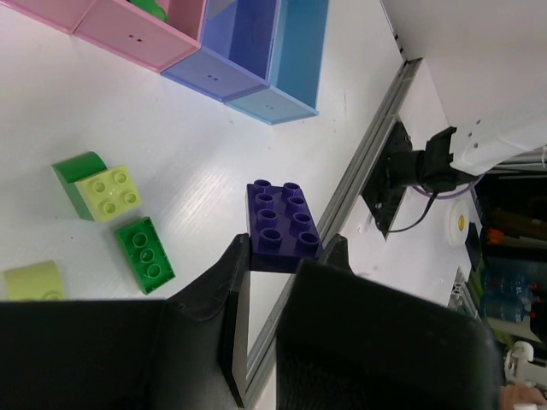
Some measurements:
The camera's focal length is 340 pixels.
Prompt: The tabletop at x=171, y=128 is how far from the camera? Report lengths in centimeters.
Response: Approximately 32.6 cm

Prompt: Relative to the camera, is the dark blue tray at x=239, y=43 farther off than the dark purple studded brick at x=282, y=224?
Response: Yep

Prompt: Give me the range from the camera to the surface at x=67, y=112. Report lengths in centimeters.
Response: Approximately 26.4 cm

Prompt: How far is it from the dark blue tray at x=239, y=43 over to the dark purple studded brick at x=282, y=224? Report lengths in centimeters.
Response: Approximately 27.6 cm

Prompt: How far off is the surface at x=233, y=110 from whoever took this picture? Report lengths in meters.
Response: Approximately 0.377 m

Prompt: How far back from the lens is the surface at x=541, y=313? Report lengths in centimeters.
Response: Approximately 364.1 cm

